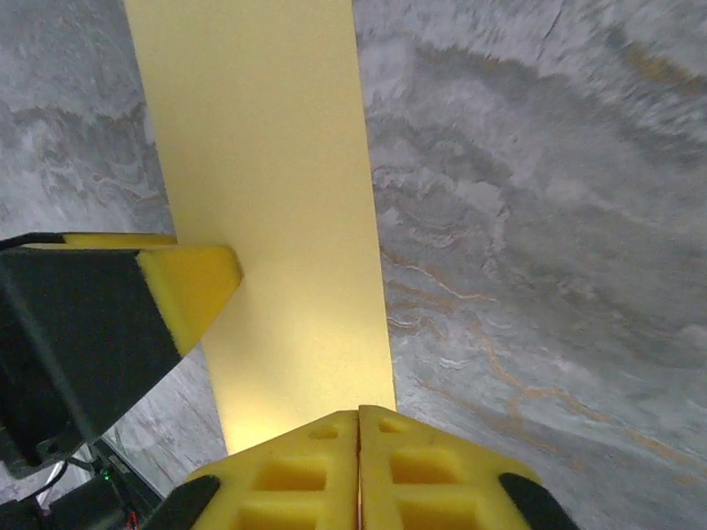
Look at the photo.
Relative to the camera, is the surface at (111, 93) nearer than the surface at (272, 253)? No
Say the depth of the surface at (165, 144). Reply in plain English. About 19.1 centimeters.
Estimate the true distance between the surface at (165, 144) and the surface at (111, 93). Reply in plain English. About 6.1 centimeters apart.
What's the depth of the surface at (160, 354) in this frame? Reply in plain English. That's 13.3 centimeters.
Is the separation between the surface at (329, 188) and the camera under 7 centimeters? No
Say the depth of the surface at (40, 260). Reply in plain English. Roughly 11.6 centimeters.
